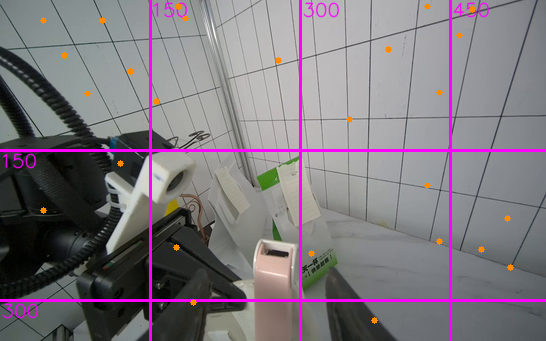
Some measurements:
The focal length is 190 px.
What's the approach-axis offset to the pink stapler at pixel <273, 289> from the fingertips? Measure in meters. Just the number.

0.013

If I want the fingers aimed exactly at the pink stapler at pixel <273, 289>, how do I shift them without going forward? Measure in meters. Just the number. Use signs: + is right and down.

[0.005, 0.027]

